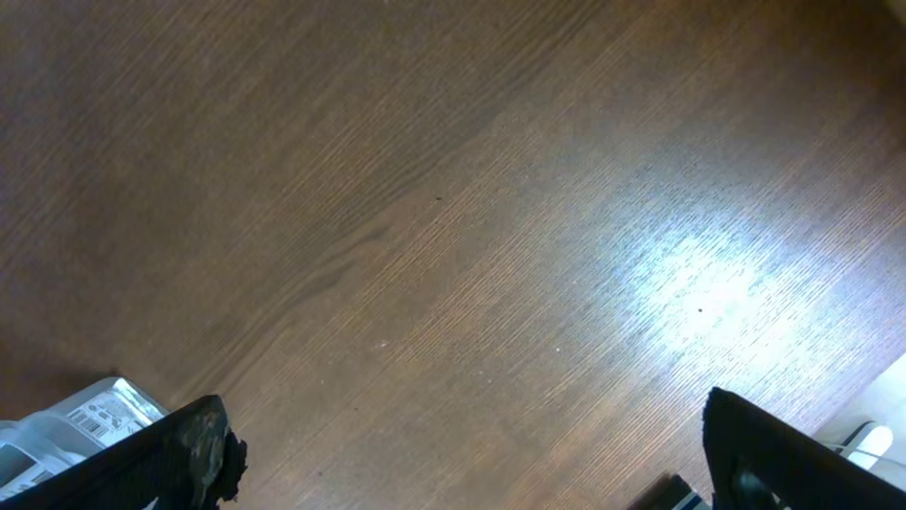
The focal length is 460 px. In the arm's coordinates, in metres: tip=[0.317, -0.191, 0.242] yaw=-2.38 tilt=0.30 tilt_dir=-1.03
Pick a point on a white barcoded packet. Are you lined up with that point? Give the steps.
White barcoded packet: at (92, 411)
Where the gripper would land: (427, 255)
Offset right in the picture ≈ -0.218 m
Offset up in the picture ≈ -0.096 m
Picture right, in the arm's axes = (cos(yaw), sin(yaw)) = (cos(-2.38), sin(-2.38)) = (-0.724, -0.690)
Picture up, in the arm's axes = (-sin(yaw), cos(yaw)) = (0.690, -0.724)
Move = offset right × picture right + offset up × picture up = -0.218 × (-0.724, -0.690) + (-0.096) × (0.690, -0.724) = (0.092, 0.220) m
New position = tip + move = (0.317, -0.191) + (0.092, 0.220) = (0.409, 0.029) m
Length of the move = √(0.092² + 0.220²) = 0.238 m
Lined up (within 0.02 m)? 0.238 ≥ 0.02, so no
